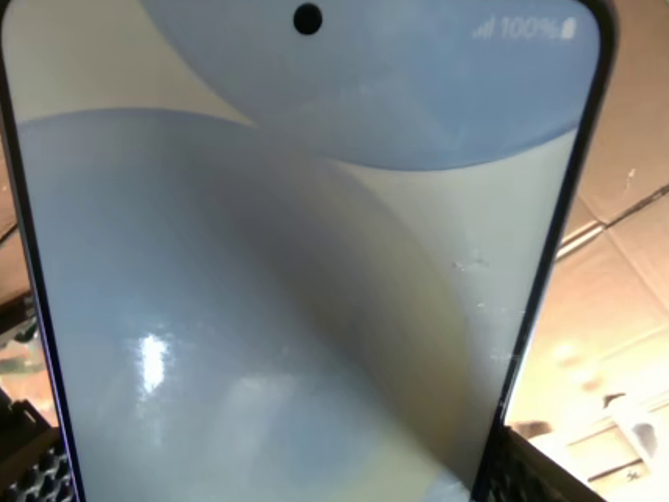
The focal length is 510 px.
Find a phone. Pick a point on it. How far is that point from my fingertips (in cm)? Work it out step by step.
Where the fingertips would meet: pixel (260, 457), depth: about 9.5 cm
Phone: pixel (297, 158), depth: about 6.7 cm
Forward = object depth - fingertip depth = 6.7 - 9.5 = -2.8 cm
Right of the fingertips: about 0.5 cm
Down from the fingertips: about -4.9 cm
Straight-line distance = sqrt(forward^2 + right^2 + down^2) = sqrt((-2.8)^2 + 0.5^2 + (-4.9)^2) = 5.7 cm
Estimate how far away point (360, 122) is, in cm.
6.5
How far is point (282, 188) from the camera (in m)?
0.07
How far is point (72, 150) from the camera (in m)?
0.07
